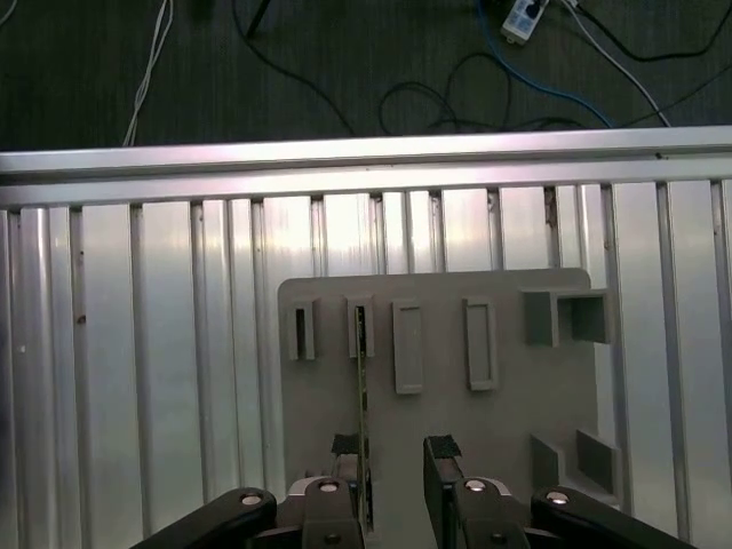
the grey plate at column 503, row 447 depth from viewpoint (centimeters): 29.5
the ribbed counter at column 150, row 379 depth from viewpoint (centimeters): 29.6
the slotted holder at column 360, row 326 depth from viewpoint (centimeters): 27.5
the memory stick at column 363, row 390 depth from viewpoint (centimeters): 28.7
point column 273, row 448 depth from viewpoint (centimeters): 29.8
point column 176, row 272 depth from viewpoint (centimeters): 29.9
